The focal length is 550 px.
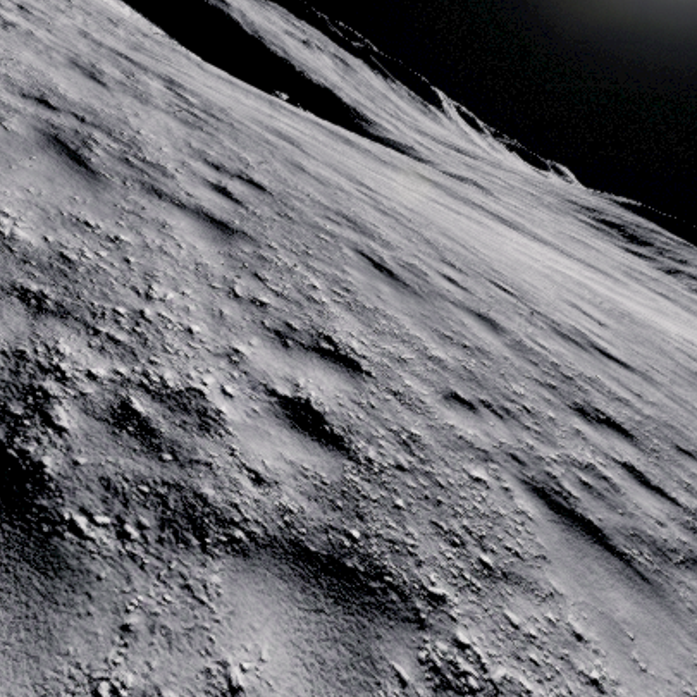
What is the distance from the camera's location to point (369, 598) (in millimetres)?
2950

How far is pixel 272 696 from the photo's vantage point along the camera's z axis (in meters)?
2.32

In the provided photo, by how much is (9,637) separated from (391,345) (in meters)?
4.10

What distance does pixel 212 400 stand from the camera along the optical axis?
3523 millimetres

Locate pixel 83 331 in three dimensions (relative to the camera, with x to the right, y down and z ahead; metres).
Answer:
(-1.64, -0.12, 3.39)

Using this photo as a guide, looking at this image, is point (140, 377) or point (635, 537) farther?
point (635, 537)

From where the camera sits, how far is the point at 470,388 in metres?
5.76

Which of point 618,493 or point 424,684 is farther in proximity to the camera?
point 618,493

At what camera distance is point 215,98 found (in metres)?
13.7

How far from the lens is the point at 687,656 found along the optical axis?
3.94m

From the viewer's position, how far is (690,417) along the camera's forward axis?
940 centimetres

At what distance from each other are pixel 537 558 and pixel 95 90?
807cm

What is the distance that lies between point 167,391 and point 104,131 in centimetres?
462

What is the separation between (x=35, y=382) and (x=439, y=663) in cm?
244

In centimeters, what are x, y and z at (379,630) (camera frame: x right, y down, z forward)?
(14, 131, 283)

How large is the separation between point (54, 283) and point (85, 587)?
2.15 metres

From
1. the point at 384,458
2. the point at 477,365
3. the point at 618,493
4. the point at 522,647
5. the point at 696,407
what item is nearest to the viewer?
the point at 522,647

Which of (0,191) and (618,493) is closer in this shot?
(0,191)

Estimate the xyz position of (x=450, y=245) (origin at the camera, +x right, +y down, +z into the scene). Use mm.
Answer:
(2178, -2268, 11691)

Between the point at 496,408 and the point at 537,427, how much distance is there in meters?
0.51

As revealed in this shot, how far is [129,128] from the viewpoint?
7013 millimetres

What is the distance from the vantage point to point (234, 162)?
27.0 feet

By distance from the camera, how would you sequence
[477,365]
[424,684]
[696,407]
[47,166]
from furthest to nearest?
[696,407]
[477,365]
[47,166]
[424,684]
